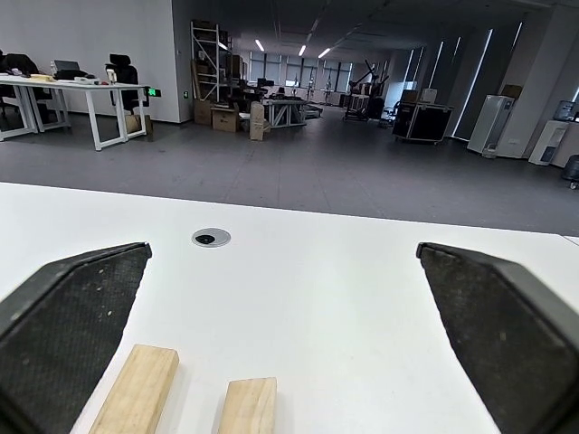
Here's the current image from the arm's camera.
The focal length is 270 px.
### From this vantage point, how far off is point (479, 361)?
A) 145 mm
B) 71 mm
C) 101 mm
B

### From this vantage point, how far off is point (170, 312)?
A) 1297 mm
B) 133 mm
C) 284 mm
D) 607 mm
C

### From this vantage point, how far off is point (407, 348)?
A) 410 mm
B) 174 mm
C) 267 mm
C

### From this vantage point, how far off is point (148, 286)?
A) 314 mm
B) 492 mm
A

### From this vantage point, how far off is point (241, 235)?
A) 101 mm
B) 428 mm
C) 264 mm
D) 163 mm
B

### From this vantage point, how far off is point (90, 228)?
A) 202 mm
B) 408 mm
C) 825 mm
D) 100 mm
B

